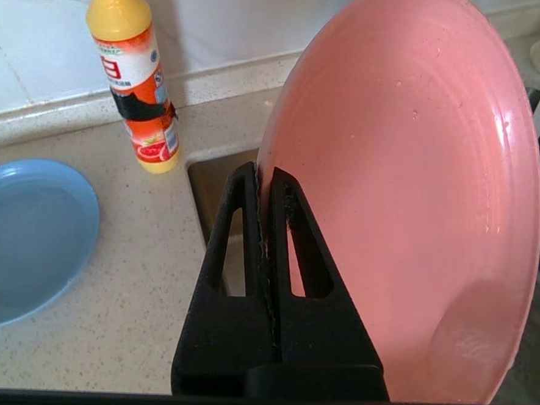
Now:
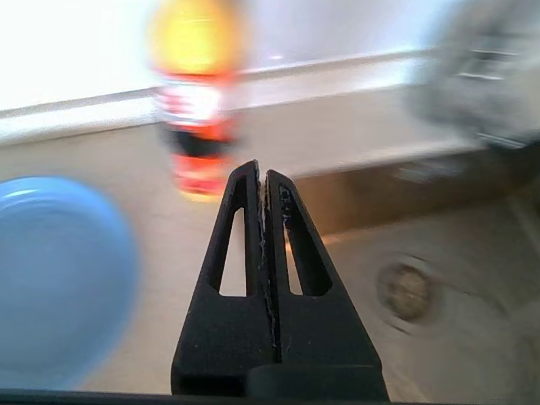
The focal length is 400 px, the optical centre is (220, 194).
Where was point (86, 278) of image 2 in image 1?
[62, 234]
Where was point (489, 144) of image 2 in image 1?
hidden
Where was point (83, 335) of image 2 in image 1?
[57, 277]
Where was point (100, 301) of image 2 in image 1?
[72, 251]
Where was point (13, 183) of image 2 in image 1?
[7, 167]
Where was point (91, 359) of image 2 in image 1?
[62, 294]
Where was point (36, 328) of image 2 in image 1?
[20, 274]
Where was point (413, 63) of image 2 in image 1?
hidden
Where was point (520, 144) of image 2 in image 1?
hidden
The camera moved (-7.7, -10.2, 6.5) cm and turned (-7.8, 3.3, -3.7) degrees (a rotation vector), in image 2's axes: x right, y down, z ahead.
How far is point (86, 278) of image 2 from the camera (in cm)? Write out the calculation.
Match in image 1: (62, 234)
Lens distortion: small
With the camera's turn undone = (62, 234) rotated by (7.8, -3.3, 3.7) degrees = (35, 168)
Parallax in y = 168 - 278 = -110 px
Pixels from centre = 168 - 194 = -26 px
Depth = (focal length * move down - pixels from centre * move ahead) / parallax = (400 * (-10.2) - (-26) * 6.5) / (-110) = (-4080 - (-169)) / (-110) = -3911 / (-110) = 35.6 cm
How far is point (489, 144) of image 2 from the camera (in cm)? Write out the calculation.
Match in image 1: hidden, so can't triangulate
Depth by eye ≈ 41.9 cm
